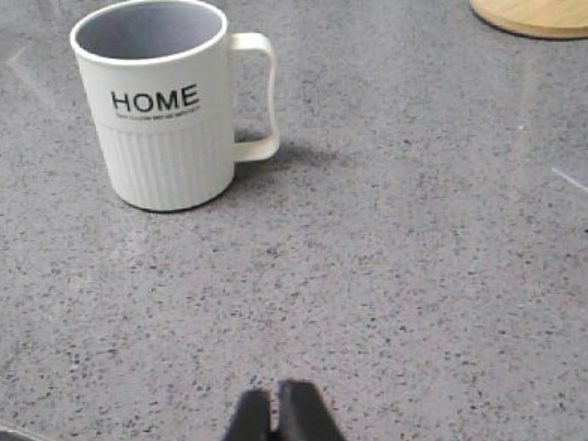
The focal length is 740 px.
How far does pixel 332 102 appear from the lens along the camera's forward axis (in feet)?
1.692

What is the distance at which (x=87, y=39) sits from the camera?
0.400 metres

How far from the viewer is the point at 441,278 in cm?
37.3

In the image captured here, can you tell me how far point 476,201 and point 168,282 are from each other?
7.01 inches

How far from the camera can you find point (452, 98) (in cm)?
51.3

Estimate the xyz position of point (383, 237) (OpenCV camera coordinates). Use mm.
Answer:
(48, 9, 399)

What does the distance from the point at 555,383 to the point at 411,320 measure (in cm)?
6.8

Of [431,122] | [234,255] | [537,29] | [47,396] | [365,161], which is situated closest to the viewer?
[47,396]

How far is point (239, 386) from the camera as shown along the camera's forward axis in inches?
12.70

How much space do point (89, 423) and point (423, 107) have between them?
1.012ft

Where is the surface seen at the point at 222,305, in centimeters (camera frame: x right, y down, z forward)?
(-3.5, 4.2, 36.3)

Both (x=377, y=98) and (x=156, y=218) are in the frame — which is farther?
(x=377, y=98)

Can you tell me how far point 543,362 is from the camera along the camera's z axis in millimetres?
329

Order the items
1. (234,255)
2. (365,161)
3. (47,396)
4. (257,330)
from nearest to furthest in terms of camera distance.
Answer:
1. (47,396)
2. (257,330)
3. (234,255)
4. (365,161)

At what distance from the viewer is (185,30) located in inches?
16.56

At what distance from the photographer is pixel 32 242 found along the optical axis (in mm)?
406

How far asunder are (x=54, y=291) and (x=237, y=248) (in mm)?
97

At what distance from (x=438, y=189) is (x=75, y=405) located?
0.234m

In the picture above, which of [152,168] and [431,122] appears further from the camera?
[431,122]

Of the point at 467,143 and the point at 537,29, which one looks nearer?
the point at 467,143

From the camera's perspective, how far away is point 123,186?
16.44 inches

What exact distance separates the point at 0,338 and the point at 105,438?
0.085m

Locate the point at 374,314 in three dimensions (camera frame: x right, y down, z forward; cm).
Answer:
(3.9, 4.5, 35.4)
